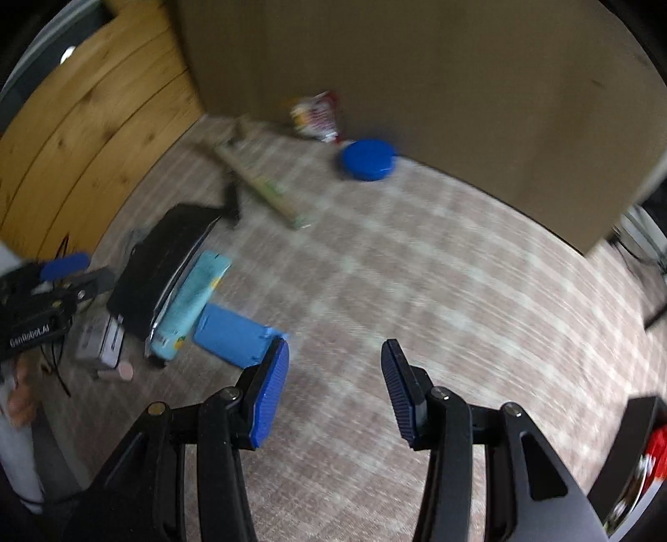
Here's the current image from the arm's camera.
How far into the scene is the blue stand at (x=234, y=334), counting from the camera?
Somewhere near 18.6 centimetres.
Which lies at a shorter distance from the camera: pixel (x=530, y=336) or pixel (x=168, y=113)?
Pixel (x=530, y=336) is closest.
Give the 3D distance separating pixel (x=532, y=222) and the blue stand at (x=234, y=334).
approx 28.6 centimetres
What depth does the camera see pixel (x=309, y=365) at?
It's about 17.3 centimetres away.
